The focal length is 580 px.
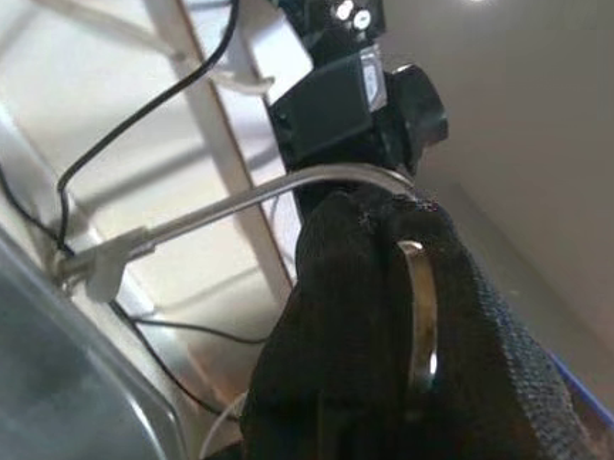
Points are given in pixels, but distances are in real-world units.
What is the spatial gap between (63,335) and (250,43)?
0.996 ft

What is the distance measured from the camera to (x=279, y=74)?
1.557 feet

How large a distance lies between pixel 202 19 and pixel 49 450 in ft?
1.453

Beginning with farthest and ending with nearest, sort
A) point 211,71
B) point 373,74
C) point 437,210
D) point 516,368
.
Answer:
point 373,74
point 211,71
point 437,210
point 516,368

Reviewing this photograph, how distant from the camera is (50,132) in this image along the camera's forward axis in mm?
489

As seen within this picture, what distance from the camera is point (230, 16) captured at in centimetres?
42.1

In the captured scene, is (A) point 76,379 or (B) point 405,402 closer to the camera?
(B) point 405,402

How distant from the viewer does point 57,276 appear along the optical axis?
519 mm

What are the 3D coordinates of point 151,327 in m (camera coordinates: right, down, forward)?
(-0.187, 0.116, 0.703)

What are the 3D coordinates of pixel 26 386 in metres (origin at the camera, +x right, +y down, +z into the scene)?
(-0.251, 0.140, 0.529)

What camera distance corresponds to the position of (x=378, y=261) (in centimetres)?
7.6

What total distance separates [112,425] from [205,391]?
237 mm

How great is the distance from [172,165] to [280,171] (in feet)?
0.347

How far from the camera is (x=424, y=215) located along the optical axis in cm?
8.1

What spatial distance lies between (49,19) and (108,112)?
0.094 m

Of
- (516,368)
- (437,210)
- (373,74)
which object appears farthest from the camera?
(373,74)

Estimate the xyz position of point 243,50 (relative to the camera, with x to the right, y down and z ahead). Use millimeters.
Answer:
(-52, -145, 456)

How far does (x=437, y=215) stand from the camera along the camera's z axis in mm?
81

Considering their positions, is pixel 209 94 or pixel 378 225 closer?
pixel 378 225

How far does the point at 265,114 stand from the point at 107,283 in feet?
0.667

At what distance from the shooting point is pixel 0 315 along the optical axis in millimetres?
466

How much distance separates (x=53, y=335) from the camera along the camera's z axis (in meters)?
0.511

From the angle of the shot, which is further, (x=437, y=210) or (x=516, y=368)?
(x=437, y=210)
